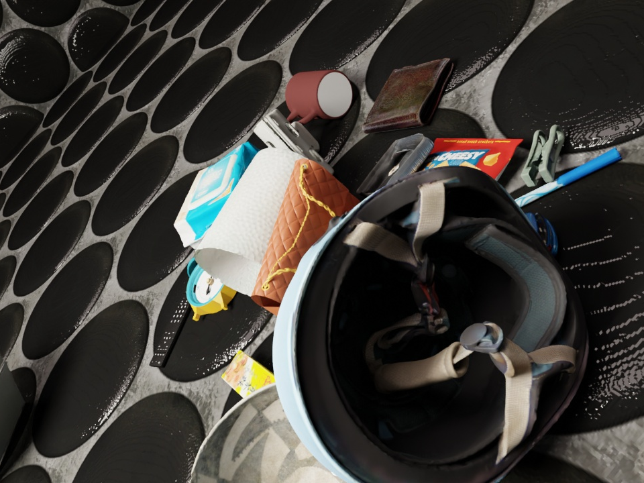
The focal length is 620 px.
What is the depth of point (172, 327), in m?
0.905
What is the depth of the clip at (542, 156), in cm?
62.6
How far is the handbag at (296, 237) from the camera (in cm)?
70.6
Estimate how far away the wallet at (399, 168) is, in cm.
74.4
